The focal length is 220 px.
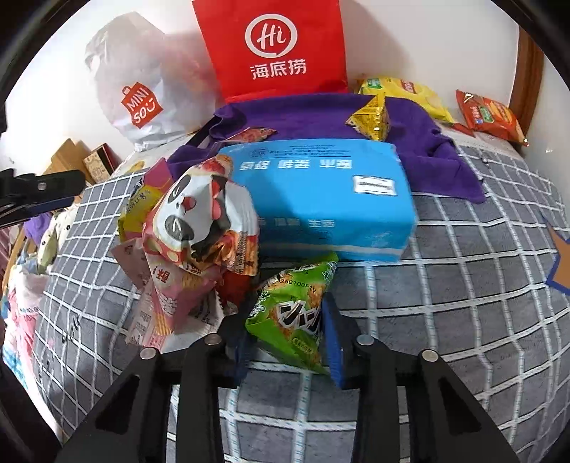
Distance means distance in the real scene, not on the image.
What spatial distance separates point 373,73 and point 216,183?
1.482 feet

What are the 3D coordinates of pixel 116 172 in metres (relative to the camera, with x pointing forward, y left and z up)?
(0.362, 0.389, 0.158)

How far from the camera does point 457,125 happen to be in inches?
11.03

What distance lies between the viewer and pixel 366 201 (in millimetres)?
120

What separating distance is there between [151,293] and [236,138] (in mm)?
210

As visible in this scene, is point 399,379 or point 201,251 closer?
point 399,379

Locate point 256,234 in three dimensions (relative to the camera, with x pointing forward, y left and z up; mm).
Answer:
(104, 16, 4)

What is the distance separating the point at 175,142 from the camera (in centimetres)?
36.0

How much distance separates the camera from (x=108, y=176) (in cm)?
58.6

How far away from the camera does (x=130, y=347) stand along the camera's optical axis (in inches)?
5.26

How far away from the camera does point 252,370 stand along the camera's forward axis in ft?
0.400

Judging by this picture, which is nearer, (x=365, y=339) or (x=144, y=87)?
(x=365, y=339)

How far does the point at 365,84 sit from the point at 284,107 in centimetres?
15.2

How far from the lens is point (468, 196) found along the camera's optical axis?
174mm

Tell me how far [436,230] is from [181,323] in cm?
21.0

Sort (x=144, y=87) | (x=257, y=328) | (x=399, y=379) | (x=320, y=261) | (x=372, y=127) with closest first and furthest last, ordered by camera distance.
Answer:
(x=399, y=379) < (x=257, y=328) < (x=320, y=261) < (x=372, y=127) < (x=144, y=87)

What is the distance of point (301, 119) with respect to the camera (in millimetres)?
311

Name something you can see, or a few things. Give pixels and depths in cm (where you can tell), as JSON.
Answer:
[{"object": "yellow bag", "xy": [402, 94], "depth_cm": 28.2}, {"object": "orange-red packet", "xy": [491, 115]}, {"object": "panda-print packet", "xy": [192, 217], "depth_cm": 9.0}, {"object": "blue tissue pack", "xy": [321, 199], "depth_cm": 12.5}, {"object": "green snack packet", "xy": [302, 285], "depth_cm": 10.8}]
